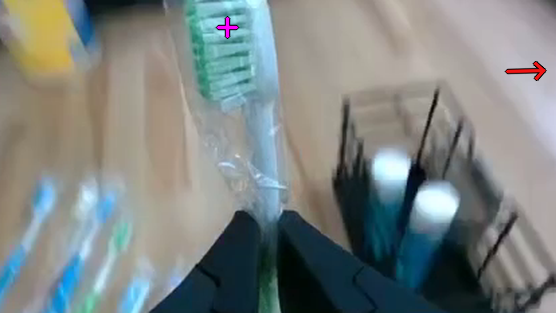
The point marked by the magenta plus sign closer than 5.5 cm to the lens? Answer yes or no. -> no
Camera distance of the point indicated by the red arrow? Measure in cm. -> 47.8
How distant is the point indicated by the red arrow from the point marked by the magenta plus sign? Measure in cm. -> 47.0
